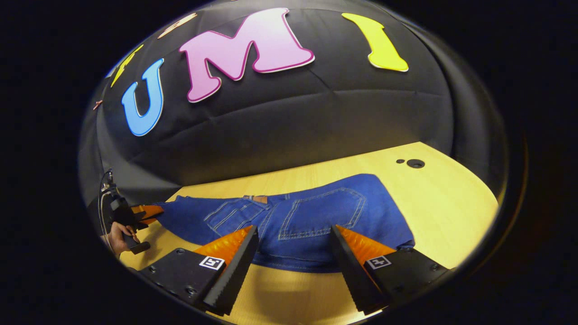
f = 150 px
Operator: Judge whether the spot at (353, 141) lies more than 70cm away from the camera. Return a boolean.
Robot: false
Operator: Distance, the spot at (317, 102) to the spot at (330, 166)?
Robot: Somewhere around 21.6cm.
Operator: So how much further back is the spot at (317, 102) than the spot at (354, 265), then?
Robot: by 28.6cm
